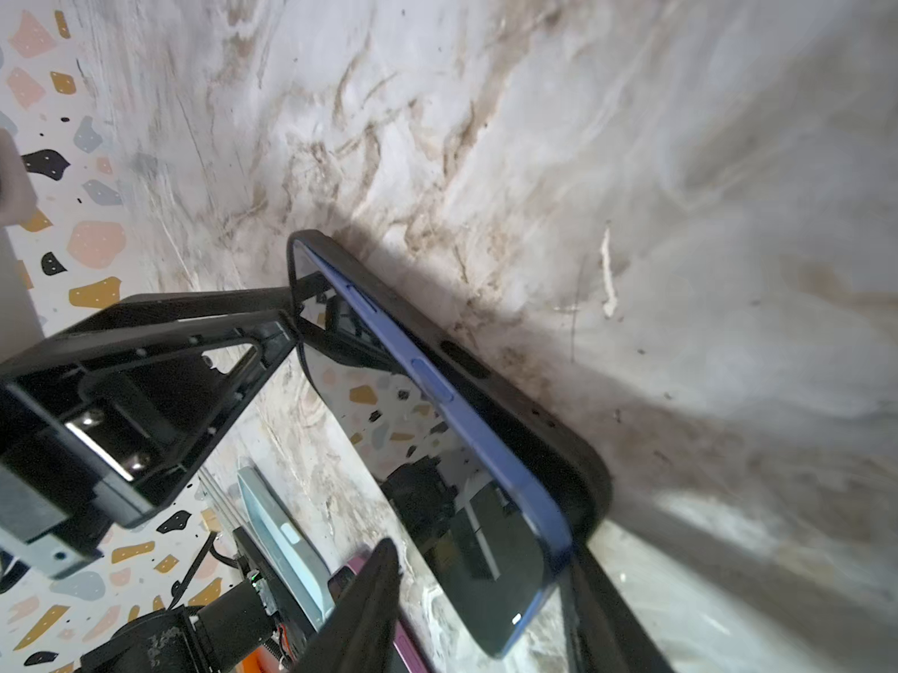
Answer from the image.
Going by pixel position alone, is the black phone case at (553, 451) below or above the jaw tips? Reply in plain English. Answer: In the photo, the black phone case at (553, 451) is above the jaw tips.
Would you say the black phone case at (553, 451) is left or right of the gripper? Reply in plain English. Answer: From the hand's current position, the black phone case is to the right.
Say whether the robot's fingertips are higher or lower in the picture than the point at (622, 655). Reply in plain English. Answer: The robot's fingertips are higher in the picture.
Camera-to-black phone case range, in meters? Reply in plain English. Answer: From where the picture was taken, the black phone case is about 0.095 m away.
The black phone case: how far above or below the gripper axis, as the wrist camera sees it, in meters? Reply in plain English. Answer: In the gripper frame, the vertical correction needed to align with the black phone case is 0.022 m up.
